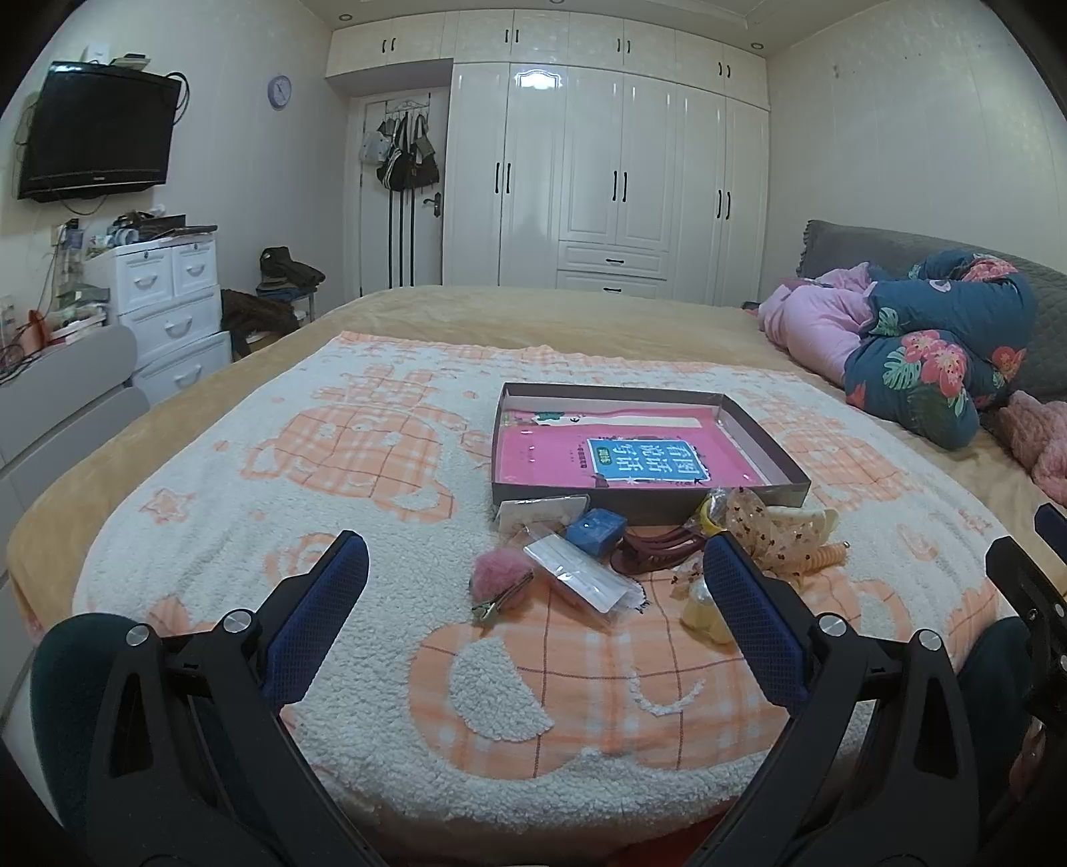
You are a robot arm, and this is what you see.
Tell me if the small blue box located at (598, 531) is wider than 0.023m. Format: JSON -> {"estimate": true}
